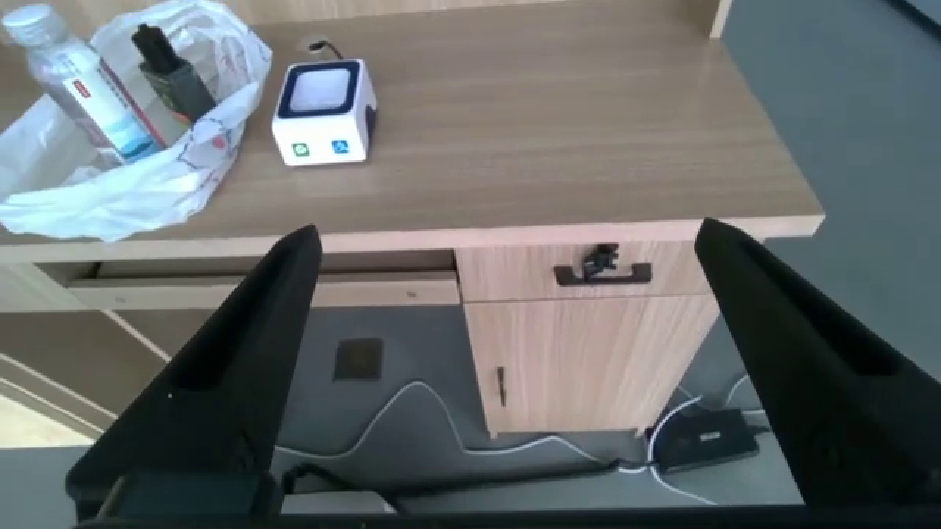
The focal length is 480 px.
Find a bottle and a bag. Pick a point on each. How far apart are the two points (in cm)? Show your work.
Bottle: pixel (77, 78), depth ≈ 43.1 cm
Bag: pixel (63, 199), depth ≈ 46.7 cm
Offset across the image ≈ 11.3 cm
Depth offset = 46.7 - 43.1 = 3.6 cm
Straight-line distance = √(offset across the image² + depth offset²) = √(11.3² + 3.6²) = 11.9 cm
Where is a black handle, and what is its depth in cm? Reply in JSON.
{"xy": [599, 262], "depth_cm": 51.8}
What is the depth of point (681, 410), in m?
1.085
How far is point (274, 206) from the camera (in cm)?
51.9
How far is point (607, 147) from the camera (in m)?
0.547
